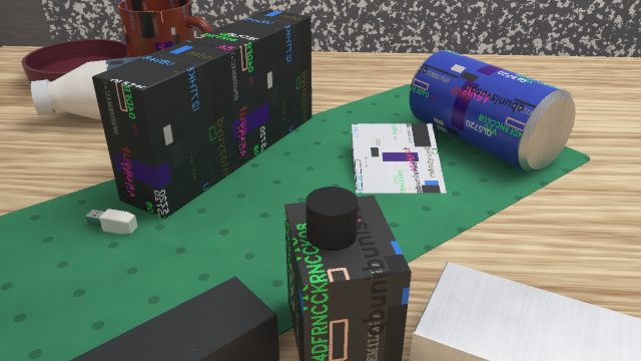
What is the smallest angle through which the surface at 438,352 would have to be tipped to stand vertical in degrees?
0
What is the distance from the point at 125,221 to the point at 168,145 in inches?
2.2
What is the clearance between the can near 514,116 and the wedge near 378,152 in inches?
0.3
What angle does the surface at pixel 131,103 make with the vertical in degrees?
0
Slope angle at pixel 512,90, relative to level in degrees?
29
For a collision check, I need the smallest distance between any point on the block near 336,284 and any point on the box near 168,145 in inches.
4.6
